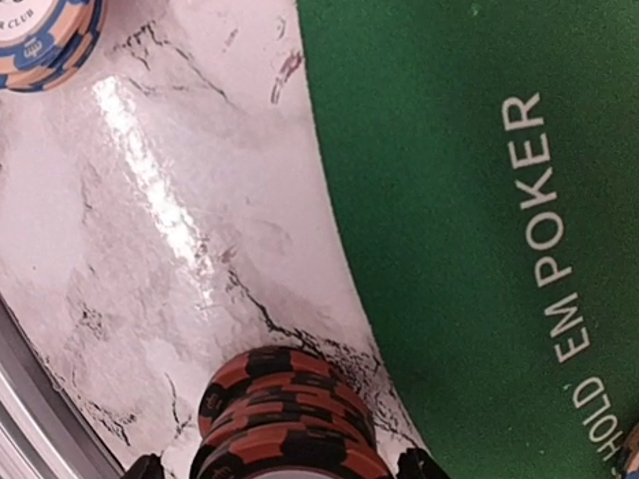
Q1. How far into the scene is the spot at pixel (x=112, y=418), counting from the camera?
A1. about 12.2 cm

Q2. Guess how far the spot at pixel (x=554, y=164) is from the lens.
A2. about 10.3 cm

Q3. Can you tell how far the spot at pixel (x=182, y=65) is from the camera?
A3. about 9.9 cm

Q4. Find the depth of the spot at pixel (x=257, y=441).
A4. about 7.5 cm

